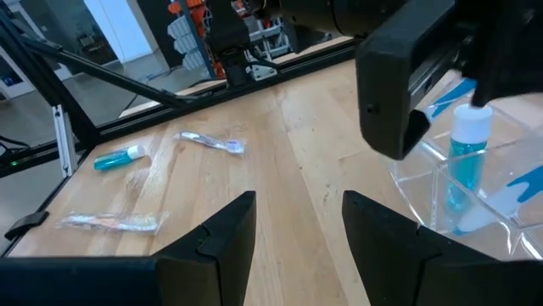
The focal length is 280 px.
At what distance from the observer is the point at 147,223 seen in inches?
13.17

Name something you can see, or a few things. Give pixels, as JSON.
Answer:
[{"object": "station", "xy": [484, 216]}]

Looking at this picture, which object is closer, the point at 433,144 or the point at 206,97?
the point at 433,144

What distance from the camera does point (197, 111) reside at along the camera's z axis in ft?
1.951

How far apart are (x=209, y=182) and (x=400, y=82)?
0.318 metres

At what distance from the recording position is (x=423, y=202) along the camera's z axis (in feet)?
0.815

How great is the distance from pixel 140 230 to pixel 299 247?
0.665ft

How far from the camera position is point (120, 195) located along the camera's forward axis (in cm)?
40.9

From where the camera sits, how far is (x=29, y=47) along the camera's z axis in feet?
1.607

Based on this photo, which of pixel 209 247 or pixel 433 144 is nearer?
pixel 209 247

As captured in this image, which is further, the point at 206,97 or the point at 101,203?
the point at 206,97

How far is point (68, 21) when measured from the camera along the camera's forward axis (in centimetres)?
400.4

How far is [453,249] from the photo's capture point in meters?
0.061

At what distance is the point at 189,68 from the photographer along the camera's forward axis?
2.557 metres

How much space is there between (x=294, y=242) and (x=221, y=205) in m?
0.110

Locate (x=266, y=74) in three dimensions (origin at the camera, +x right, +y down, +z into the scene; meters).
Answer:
(-0.012, -0.173, 0.592)

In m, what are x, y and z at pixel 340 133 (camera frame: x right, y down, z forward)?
(0.094, -0.030, 0.376)

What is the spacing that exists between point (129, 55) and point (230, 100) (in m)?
4.584
